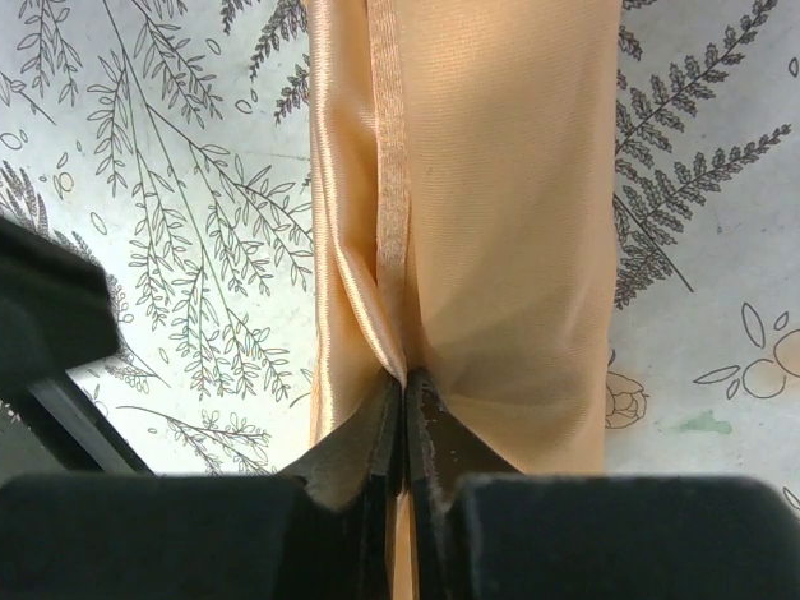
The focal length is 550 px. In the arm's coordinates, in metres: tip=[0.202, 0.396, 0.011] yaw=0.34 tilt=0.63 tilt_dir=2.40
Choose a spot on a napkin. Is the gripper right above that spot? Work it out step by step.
Napkin: pixel (500, 192)
Spot straight below the gripper: (413, 369)
Gap right in the picture: about 0.026 m
Gap up in the picture: about 0.052 m
Picture right, in the arm's axes = (cos(yaw), sin(yaw)) = (cos(0.34), sin(0.34)) = (0.943, 0.333)
Picture up, in the arm's axes = (-sin(yaw), cos(yaw)) = (-0.333, 0.943)
Move = gap right * picture right + gap up * picture up = 0.026 * (0.943, 0.333) + 0.052 * (-0.333, 0.943) = (0.007, 0.058) m
Goal = tip + move = (0.202, 0.396) + (0.007, 0.058) = (0.209, 0.454) m
Distance to move = sqrt(0.007^2 + 0.058^2) = 0.058 m
Lined up (within 0.02 m)? 0.058 >= 0.02, so no
